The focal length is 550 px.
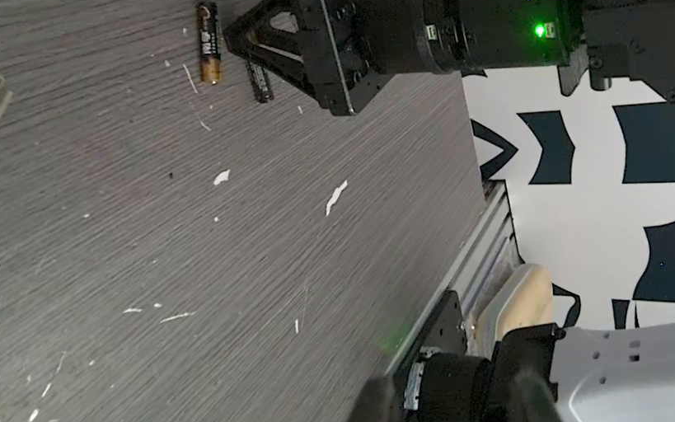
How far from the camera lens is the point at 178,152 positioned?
32.3cm

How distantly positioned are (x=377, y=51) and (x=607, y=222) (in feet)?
1.759

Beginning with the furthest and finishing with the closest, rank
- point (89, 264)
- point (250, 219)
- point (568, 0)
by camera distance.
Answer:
point (250, 219) → point (89, 264) → point (568, 0)

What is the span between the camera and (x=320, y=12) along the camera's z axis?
0.851ft

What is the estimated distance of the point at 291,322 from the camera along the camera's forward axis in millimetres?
404

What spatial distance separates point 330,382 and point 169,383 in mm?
142

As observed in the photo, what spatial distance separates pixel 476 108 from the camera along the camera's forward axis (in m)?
0.719

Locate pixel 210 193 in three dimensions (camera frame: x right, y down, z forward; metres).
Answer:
(-0.070, -0.013, 0.342)

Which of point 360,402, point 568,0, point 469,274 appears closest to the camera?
point 360,402

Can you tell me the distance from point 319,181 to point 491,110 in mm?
370

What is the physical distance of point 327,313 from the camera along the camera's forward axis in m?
0.435

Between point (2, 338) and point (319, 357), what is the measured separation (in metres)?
0.209

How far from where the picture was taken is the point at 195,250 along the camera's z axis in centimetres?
33.7

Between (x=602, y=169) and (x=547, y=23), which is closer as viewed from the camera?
(x=547, y=23)

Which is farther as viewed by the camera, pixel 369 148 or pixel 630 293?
pixel 630 293

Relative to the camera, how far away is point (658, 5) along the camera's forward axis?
185mm

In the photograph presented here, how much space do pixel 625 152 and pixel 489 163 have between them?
0.183 meters

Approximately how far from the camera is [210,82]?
335mm

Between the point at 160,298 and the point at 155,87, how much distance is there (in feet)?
0.335

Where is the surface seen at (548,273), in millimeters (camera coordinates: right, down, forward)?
(286, 78, 732)

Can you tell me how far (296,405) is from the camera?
1.349 ft

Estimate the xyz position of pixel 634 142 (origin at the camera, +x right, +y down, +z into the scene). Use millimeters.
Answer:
(363, -75, 622)

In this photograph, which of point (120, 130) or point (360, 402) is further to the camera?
point (120, 130)
